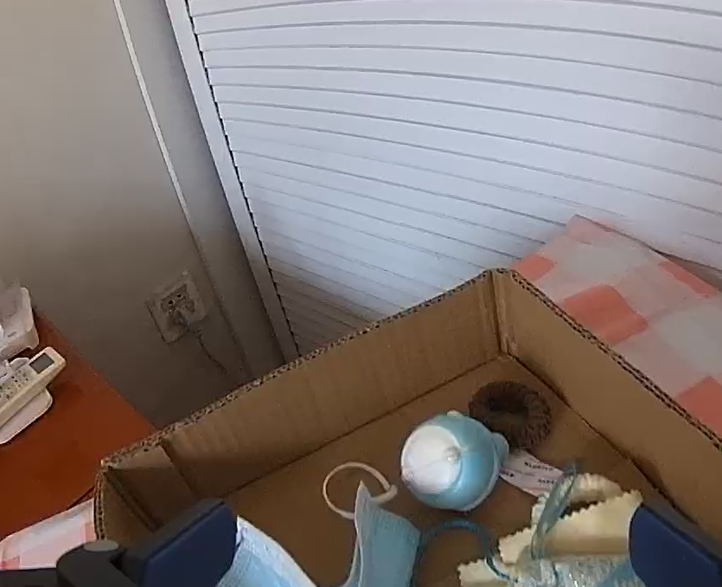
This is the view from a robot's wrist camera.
- How far back from the blue-and-white soft toy near (451, 462) is the wooden side table near (9, 467) along the optical axis?
- 23.1 cm more distance.
- How far back from the cream cloth near (569, 525) is the brown hair scrunchie near (510, 413) along the optical axis?
- 7.3 cm more distance.
- How far back from the cardboard box near (622, 371) is point (401, 489) along the optical axis?
- 4.9 cm more distance.
- Given point (400, 366) and point (563, 204), return the one closer to the camera.
- It looks like point (400, 366) is nearer.
- From this vantage point, how far off is point (253, 347)?
- It's 108.2 cm away.
- Check whether the distance from the camera to point (355, 26) is below 89 cm. Answer yes or no.
- yes
- How much extra distance from the camera does point (15, 480) have compared with point (693, 551)?
- Roughly 39.8 cm.
